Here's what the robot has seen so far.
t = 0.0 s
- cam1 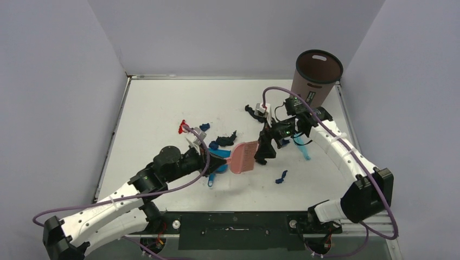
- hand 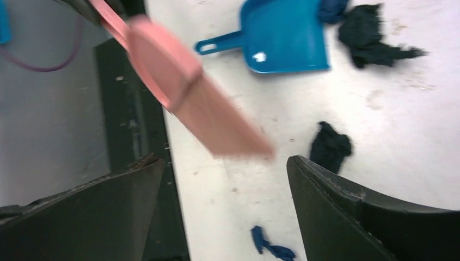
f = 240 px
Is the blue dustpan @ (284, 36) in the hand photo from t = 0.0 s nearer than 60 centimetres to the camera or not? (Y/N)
Y
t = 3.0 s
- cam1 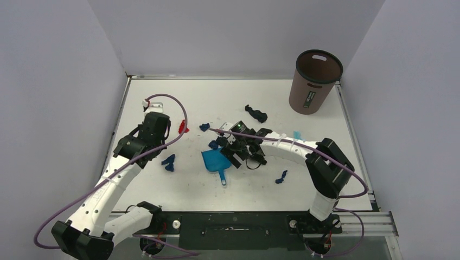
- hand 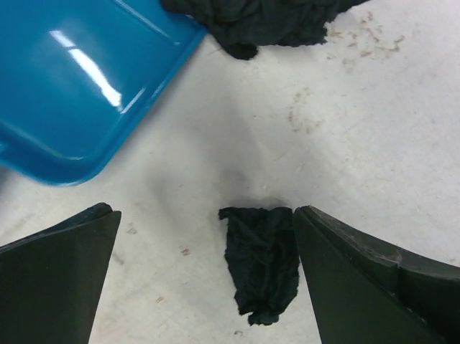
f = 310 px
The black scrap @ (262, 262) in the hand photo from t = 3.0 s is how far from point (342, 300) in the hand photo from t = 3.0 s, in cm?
9.5
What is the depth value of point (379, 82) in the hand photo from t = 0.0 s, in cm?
28.8
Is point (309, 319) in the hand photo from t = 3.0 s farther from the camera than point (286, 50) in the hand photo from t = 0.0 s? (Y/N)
N
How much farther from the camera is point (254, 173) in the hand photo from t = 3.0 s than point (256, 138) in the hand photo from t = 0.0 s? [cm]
4.5
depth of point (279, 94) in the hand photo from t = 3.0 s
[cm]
17.1
